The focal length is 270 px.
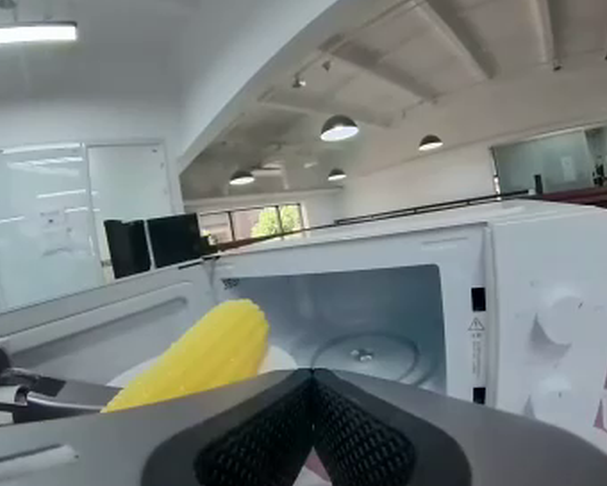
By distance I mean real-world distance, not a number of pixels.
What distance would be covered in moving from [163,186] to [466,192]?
5.308 meters

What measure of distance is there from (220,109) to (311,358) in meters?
2.346

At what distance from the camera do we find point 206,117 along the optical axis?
2431 mm

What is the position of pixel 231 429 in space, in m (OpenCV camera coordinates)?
(-0.020, 0.050, 0.064)

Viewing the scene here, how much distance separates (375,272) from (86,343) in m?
0.472

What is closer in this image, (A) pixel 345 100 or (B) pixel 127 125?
(B) pixel 127 125

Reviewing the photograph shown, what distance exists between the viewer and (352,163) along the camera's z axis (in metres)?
5.912

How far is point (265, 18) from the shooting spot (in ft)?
5.143

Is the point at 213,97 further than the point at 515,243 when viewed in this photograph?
Yes

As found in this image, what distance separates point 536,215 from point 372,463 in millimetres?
200

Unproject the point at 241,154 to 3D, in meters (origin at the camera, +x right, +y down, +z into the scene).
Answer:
(-1.254, -1.778, 5.227)

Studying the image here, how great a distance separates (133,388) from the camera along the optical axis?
12.4 centimetres

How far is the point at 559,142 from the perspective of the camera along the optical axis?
3600 millimetres

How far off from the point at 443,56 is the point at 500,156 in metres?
2.276

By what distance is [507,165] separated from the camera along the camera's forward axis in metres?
4.400

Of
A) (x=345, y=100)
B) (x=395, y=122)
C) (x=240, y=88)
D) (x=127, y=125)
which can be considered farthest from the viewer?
(x=395, y=122)

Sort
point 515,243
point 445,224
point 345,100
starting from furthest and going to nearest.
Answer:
1. point 345,100
2. point 445,224
3. point 515,243

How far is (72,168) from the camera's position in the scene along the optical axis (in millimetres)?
2376

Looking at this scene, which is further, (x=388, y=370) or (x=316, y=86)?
(x=316, y=86)

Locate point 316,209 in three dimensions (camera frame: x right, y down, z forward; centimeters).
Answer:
(28.8, -71.5, 580.0)

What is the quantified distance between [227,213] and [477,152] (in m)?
5.090

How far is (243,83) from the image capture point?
1.856 metres

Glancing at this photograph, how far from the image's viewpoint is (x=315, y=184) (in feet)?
19.141
